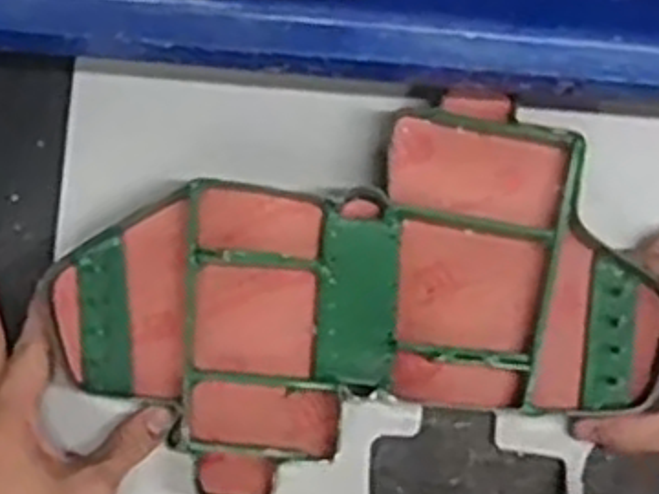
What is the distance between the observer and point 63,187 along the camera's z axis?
0.600m

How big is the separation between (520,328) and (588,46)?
0.493 ft

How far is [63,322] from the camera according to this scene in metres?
0.557

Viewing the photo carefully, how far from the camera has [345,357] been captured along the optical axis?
55.5 centimetres

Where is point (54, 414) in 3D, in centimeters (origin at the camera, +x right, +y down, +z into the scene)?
(-14.4, 8.7, 57.0)

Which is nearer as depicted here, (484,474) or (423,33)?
(423,33)

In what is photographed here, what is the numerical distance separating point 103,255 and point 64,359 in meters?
0.057

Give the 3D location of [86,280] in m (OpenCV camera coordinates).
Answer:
(-0.125, 0.017, 0.560)

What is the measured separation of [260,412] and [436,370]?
92 mm

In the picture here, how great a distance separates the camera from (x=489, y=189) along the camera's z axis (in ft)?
1.892

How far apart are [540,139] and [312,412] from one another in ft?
0.620

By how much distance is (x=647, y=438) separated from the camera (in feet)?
1.788

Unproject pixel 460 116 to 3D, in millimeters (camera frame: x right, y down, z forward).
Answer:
(71, -71, 580)

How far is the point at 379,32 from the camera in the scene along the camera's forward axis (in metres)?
0.495

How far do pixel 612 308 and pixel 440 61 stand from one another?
16.3 centimetres

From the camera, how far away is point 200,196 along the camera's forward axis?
0.571 m

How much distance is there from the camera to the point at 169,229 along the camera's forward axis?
0.568 metres

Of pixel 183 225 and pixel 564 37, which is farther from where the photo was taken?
pixel 183 225

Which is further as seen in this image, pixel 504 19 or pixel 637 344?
pixel 637 344

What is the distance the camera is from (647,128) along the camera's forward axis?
604 mm

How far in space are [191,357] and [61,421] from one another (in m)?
0.083
